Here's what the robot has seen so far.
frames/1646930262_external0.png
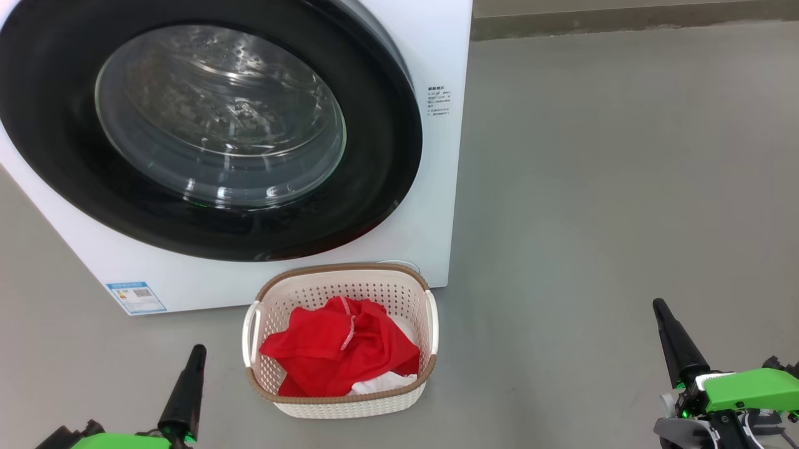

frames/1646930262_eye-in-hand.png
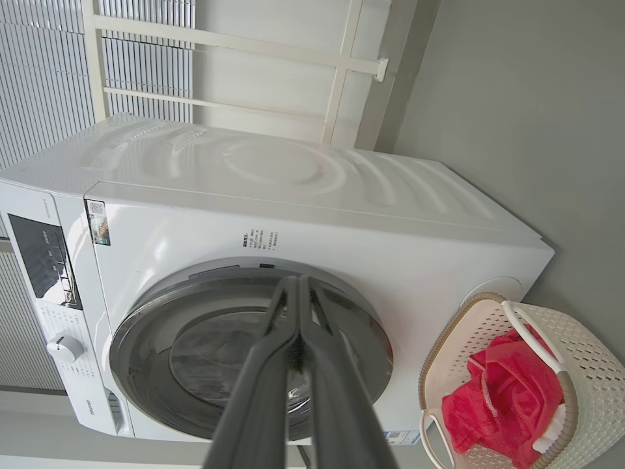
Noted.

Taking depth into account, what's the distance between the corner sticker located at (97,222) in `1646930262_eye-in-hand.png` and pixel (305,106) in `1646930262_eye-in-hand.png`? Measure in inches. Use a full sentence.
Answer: The Euclidean distance from the corner sticker located at (97,222) in `1646930262_eye-in-hand.png` to pixel (305,106) in `1646930262_eye-in-hand.png` measures 35.7 in.
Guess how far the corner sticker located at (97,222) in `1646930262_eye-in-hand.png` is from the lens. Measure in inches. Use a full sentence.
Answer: The corner sticker located at (97,222) in `1646930262_eye-in-hand.png` sits 15.0 in from the camera.
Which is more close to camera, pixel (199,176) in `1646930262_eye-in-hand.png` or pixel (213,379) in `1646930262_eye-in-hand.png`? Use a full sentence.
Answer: Comparing pixel (199,176) in `1646930262_eye-in-hand.png` with pixel (213,379) in `1646930262_eye-in-hand.png`, the nearer to the camera is pixel (199,176) in `1646930262_eye-in-hand.png`.
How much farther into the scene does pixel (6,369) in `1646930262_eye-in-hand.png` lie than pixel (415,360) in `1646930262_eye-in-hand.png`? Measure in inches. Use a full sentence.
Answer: The additional distance from the camera to pixel (6,369) in `1646930262_eye-in-hand.png`, beyond pixel (415,360) in `1646930262_eye-in-hand.png`, is 45.6 in.
